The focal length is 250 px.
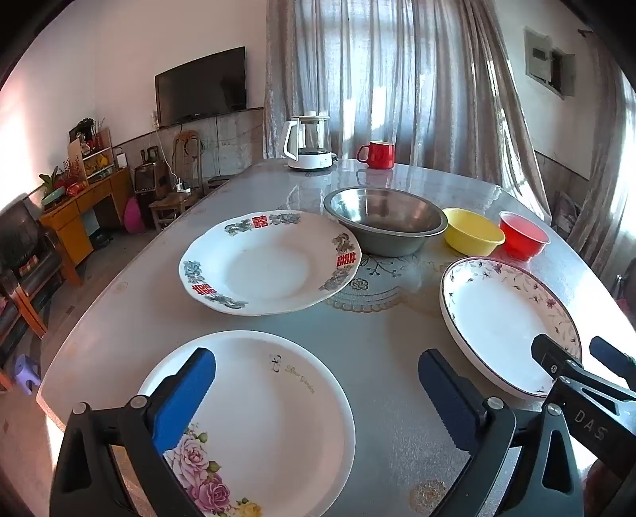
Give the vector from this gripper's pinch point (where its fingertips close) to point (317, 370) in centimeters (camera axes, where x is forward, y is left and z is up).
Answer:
(2.0, -0.2, -2.5)

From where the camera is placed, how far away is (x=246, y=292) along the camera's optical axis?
24.1 centimetres

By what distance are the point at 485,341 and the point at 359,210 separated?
0.251 m

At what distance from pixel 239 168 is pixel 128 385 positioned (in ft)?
7.097

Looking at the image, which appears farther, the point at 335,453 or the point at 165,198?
the point at 165,198

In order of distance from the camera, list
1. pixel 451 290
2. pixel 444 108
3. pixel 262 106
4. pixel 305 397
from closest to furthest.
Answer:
pixel 305 397 → pixel 451 290 → pixel 444 108 → pixel 262 106

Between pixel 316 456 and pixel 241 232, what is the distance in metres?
0.265

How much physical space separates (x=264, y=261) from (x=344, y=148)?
169.5 centimetres

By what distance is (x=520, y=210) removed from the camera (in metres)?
0.521

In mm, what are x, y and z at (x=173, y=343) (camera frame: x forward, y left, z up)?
(200, 136, -62)

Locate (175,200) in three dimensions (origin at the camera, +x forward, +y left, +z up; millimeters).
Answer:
(1759, 1193, 658)

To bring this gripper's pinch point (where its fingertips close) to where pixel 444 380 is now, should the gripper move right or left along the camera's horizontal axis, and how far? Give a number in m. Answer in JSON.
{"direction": "right", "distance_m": 0.048}

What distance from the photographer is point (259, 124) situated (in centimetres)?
169.4

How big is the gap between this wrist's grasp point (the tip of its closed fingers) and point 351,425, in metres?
0.055

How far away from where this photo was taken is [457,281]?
248 mm

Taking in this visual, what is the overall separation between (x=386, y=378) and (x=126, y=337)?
26.1 centimetres

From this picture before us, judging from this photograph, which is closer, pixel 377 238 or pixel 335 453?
pixel 335 453

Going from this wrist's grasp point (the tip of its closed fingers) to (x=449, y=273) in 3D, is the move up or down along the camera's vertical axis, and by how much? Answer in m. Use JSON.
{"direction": "up", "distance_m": 0.039}

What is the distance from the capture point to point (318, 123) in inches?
23.06

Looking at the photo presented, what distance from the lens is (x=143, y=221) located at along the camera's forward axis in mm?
2103

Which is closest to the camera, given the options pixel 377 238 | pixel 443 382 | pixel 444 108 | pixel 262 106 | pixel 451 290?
pixel 443 382

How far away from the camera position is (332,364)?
188 mm

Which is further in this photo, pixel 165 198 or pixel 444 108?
pixel 165 198

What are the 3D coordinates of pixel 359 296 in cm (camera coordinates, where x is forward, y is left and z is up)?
(25.1, -4.6, -2.0)

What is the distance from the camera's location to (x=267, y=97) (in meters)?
1.471

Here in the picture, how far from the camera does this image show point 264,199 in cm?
47.9

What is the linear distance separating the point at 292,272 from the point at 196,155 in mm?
2182
